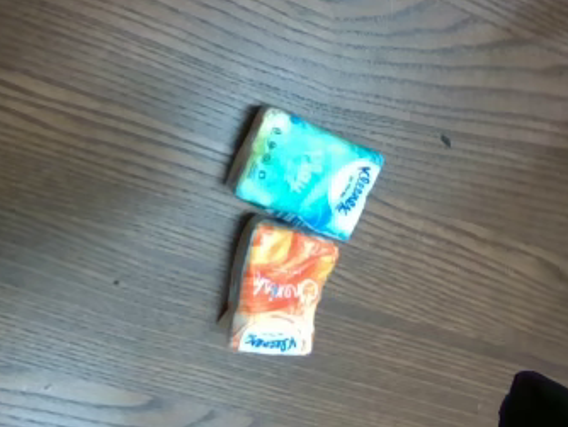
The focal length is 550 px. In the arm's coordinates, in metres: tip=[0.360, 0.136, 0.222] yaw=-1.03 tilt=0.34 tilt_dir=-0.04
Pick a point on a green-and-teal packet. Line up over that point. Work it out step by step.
Green-and-teal packet: pixel (303, 174)
Where the gripper would land: (156, 191)
Error right in the image ≈ 0.078 m
Error up in the image ≈ 0.013 m
Image right, in the arm's axes = (cos(yaw), sin(yaw)) = (cos(-1.03), sin(-1.03)) = (0.515, -0.857)
Image up, in the arm's axes = (-sin(yaw), cos(yaw)) = (0.857, 0.515)
Move = error right * image right + error up * image up = 0.078 * (0.515, -0.857) + 0.013 * (0.857, 0.515) = (0.051, -0.060) m
Target = tip + move = (0.360, 0.136) + (0.051, -0.060) = (0.411, 0.076) m
Length of the move = sqrt(0.051^2 + (-0.060)^2) = 0.079 m
Lined up before the move (within 0.02 m)? 0.079 >= 0.02, so no
